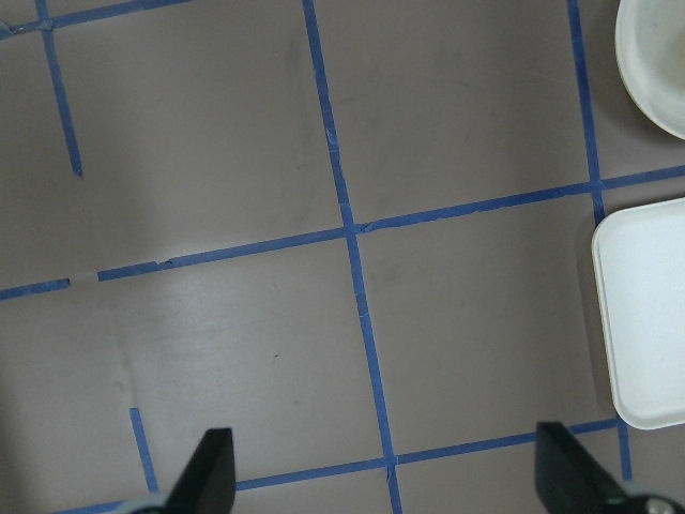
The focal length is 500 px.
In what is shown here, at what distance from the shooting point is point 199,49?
0.46 meters

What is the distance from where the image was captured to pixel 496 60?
18.05 inches

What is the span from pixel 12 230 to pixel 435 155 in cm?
41.4

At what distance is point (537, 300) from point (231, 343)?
305mm

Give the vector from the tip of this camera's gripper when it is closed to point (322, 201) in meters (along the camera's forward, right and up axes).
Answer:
(0.316, -0.033, 0.110)

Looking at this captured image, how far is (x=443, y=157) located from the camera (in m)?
0.47

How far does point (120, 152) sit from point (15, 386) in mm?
262

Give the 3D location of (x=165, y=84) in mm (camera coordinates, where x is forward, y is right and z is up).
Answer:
(463, -167, 161)

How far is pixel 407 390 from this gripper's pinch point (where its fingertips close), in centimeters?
35.2

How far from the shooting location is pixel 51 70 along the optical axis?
461 millimetres

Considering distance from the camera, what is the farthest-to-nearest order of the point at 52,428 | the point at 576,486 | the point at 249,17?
the point at 52,428 → the point at 249,17 → the point at 576,486

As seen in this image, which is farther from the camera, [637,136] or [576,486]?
[637,136]

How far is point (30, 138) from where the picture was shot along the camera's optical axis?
1.539ft

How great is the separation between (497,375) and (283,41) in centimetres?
38.1

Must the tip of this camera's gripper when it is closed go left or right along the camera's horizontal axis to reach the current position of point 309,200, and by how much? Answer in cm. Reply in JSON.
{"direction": "left", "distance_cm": 4.5}

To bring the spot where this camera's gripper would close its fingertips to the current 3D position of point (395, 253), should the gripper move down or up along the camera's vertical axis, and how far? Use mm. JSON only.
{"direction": "up", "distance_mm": 61}

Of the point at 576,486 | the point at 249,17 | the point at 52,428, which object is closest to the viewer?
the point at 576,486

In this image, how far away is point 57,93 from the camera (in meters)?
0.46

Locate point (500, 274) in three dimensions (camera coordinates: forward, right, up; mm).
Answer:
(485, 151, -17)

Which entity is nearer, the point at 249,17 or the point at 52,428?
the point at 249,17

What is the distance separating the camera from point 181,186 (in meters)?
0.47

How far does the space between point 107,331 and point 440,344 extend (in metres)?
0.33

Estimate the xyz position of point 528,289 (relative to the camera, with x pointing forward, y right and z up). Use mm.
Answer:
(486, 179, -32)

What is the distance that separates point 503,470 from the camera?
512 millimetres

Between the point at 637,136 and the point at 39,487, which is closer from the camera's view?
the point at 637,136

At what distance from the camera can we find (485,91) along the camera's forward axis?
0.46 m

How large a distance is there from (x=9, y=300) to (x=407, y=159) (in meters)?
0.41
